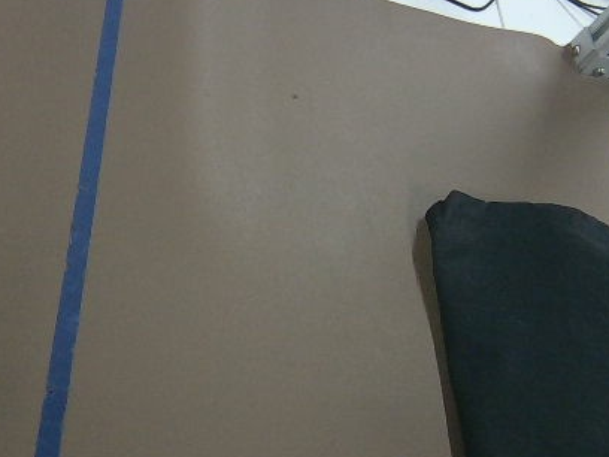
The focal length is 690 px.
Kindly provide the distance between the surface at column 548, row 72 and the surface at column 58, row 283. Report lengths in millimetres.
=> 415
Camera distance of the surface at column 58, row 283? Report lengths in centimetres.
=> 33.7
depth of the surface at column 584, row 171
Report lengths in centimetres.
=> 51.8
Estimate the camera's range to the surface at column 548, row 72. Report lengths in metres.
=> 0.560
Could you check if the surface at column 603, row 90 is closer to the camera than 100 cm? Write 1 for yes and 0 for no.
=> 1
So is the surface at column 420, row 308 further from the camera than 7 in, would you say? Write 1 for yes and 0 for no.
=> 1
